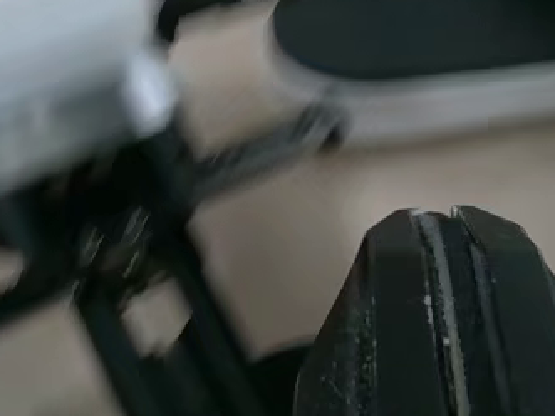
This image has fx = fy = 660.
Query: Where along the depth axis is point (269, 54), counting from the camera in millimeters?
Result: 233 millimetres
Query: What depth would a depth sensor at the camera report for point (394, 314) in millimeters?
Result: 65 millimetres
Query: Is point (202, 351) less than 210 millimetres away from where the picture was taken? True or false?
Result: True
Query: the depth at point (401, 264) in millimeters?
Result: 71 millimetres
